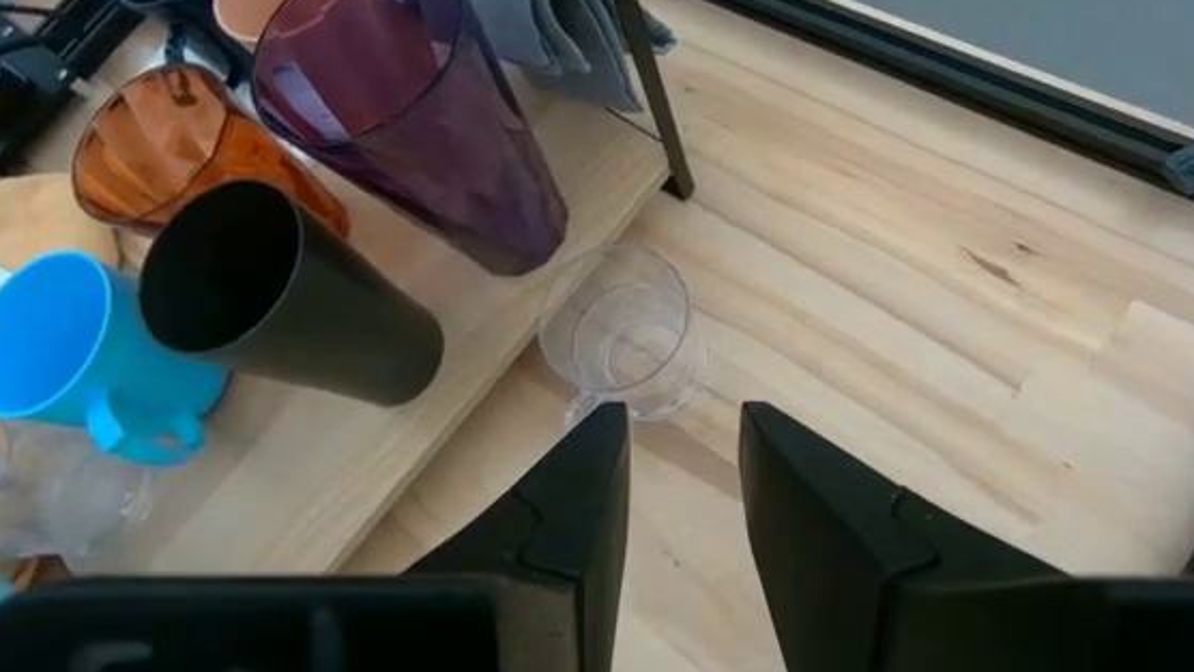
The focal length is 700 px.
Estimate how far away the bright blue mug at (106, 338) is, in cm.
34.1
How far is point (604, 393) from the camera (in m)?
0.383
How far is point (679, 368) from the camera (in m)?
0.397
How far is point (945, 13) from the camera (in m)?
1.508
